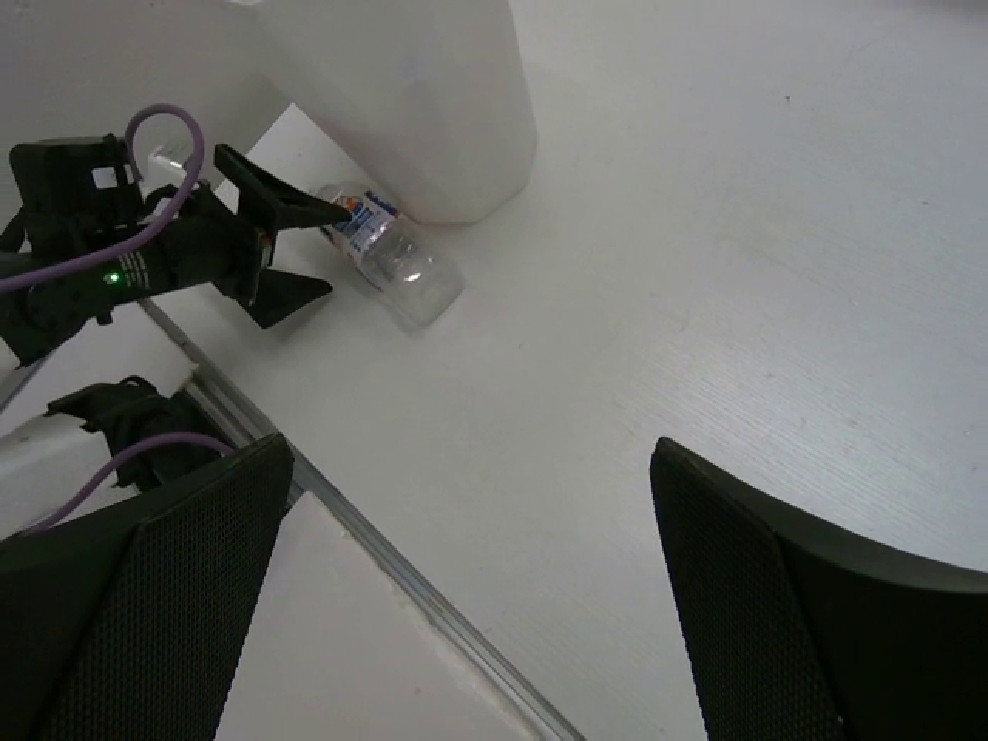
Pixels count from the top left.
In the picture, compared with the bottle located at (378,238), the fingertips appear lower.
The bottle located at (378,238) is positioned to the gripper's left.
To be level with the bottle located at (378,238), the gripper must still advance 0.37 m.
